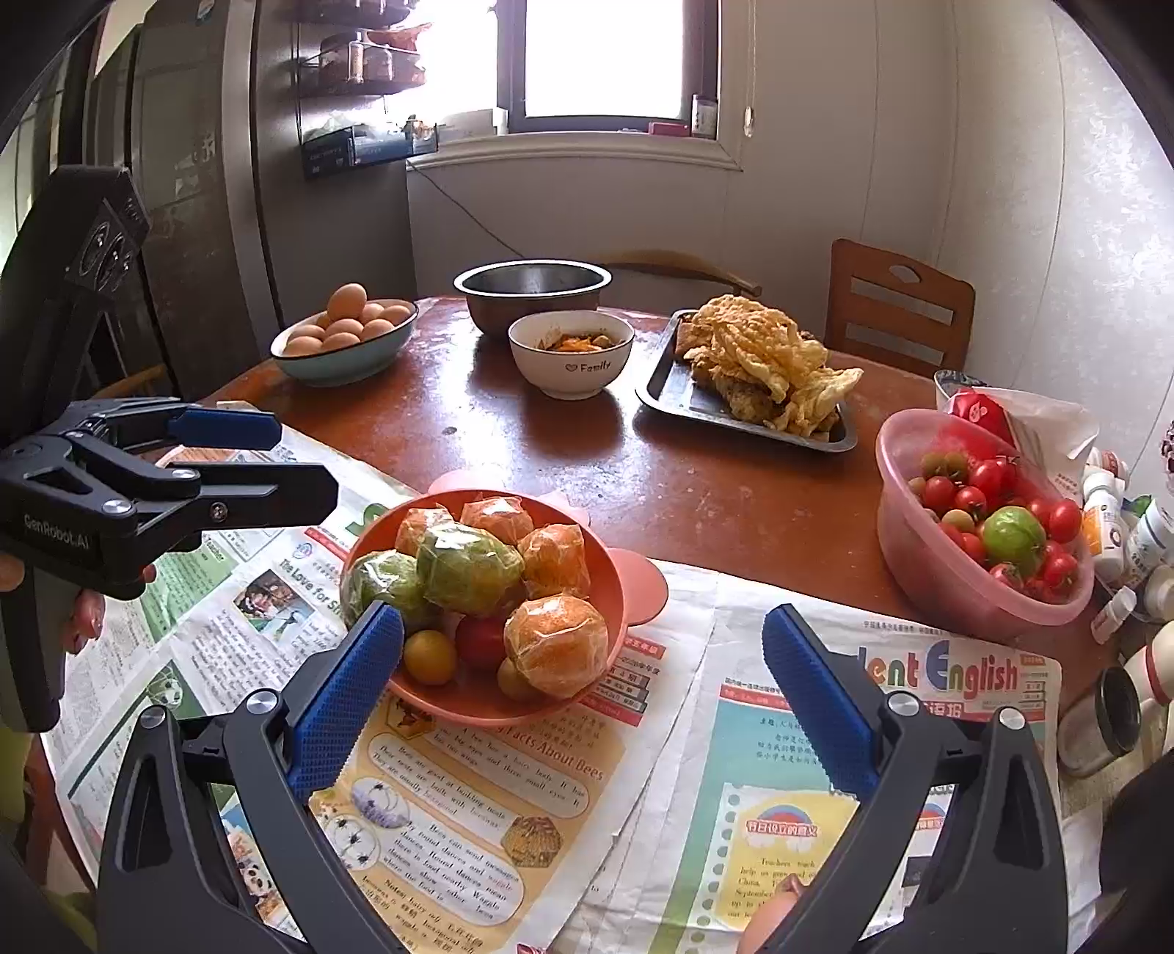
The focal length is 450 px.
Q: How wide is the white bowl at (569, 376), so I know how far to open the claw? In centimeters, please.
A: 10.0 centimeters
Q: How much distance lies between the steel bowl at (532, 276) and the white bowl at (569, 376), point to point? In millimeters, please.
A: 280 millimeters
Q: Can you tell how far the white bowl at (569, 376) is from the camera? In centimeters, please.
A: 36.9 centimeters
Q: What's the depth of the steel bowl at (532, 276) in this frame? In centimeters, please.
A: 56.5 centimeters
